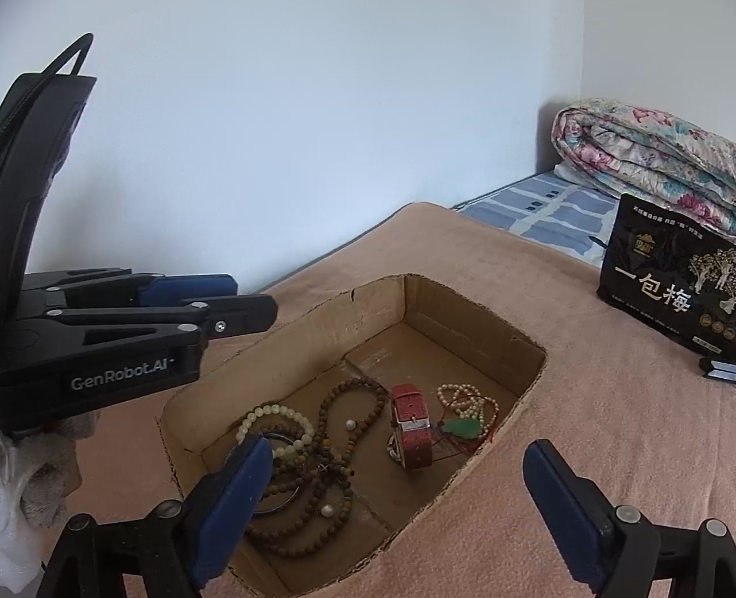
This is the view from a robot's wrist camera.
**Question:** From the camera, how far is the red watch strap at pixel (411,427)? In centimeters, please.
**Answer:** 20.6 cm from the camera.

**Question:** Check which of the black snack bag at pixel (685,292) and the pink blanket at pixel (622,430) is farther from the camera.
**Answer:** The black snack bag is further.

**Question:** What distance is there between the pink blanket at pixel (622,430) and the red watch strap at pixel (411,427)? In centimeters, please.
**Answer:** About 20.5 cm.

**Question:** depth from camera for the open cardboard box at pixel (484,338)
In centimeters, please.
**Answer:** Looks like 29.4 cm.

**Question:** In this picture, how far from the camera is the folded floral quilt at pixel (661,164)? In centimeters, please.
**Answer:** I'd say 70.3 cm.

